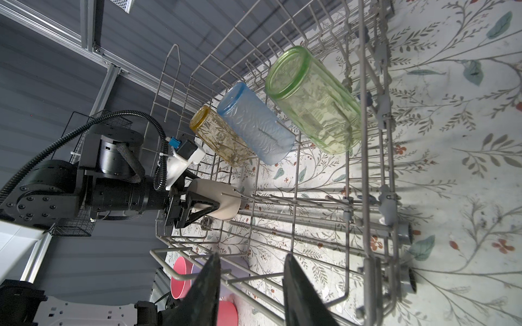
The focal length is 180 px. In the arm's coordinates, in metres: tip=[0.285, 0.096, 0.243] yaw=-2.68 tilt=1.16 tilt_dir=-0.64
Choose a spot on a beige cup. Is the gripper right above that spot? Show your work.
Beige cup: pixel (223, 203)
Going straight down, the gripper lands at: (383, 265)
Error right in the image ≈ -0.236 m
Error up in the image ≈ 0.105 m
Image right, in the arm's axes = (cos(yaw), sin(yaw)) = (cos(-2.68), sin(-2.68)) = (-0.895, -0.445)
Image up, in the arm's axes = (-sin(yaw), cos(yaw)) = (0.445, -0.895)
Move = error right * image right + error up * image up = -0.236 * (-0.895, -0.445) + 0.105 * (0.445, -0.895) = (0.258, 0.011) m
New position = tip + move = (0.285, 0.096) + (0.258, 0.011) = (0.543, 0.107) m
Length of the move = sqrt(0.258^2 + 0.011^2) = 0.258 m
Lined up (within 0.02 m)? 0.258 >= 0.02, so no
